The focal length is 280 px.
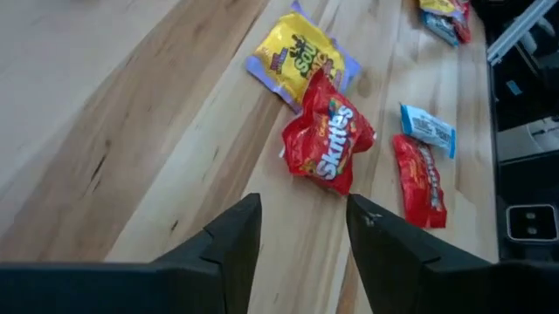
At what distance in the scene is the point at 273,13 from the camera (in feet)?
0.695

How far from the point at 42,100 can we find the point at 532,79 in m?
0.804

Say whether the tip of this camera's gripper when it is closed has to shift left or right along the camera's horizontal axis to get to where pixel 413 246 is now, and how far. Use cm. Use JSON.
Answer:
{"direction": "right", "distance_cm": 2.1}

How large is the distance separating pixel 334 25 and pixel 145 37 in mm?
168

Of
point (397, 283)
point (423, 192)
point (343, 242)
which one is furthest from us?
point (423, 192)

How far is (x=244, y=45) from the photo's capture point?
18.8 centimetres

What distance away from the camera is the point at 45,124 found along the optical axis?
116mm

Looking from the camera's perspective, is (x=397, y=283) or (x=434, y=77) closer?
(x=397, y=283)

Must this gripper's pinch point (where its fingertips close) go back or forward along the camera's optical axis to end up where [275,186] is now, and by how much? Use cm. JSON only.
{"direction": "forward", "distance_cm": 6.3}

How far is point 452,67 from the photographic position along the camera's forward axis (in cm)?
39.1

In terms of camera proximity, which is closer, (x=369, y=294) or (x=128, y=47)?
(x=369, y=294)

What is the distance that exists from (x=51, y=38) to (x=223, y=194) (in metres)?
0.105

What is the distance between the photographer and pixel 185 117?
15.1 centimetres

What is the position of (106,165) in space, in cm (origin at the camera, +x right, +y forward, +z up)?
(-7.8, 12.4, -0.3)

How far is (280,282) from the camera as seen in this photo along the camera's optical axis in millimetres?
158

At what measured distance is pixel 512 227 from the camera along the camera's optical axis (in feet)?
1.065

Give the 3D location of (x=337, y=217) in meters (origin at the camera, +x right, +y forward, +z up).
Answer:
(0.039, 0.195, -0.040)

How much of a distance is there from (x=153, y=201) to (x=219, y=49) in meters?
0.101

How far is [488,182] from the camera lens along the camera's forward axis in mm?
359

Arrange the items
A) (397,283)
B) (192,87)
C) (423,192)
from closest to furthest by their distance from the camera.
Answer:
(397,283), (192,87), (423,192)

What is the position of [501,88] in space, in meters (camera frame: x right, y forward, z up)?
(0.491, 0.623, 0.158)

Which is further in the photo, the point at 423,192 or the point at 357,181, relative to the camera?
the point at 423,192

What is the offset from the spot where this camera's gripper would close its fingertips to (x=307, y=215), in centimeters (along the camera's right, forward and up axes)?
(0.6, 7.1, -1.6)

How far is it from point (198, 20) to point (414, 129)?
20.2 cm

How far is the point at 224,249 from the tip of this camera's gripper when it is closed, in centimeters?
5.1

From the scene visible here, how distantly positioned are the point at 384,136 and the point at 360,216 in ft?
0.592

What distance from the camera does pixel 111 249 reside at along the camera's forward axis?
0.117 metres
